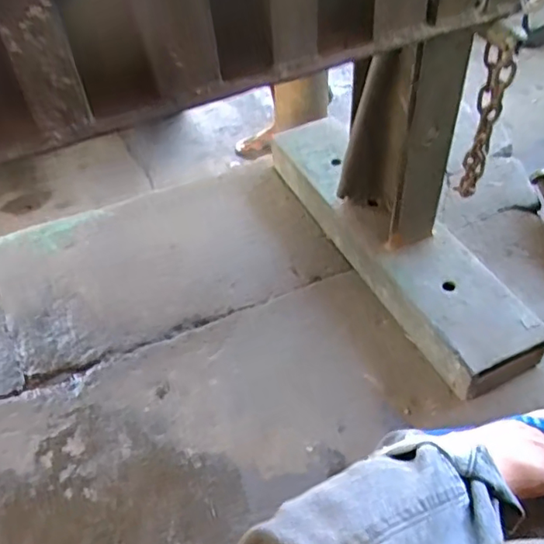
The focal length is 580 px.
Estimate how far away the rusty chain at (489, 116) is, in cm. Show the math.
Edges: (505, 36), (473, 194)
Physical size ≈ 16.9 cm
Size in the image = sqrt((505 - 473)^2 + (194 - 36)^2) = 161 px
Distance = focal length * physical size / size in the image = 580 * 16.9 / 161 = 60.9 cm
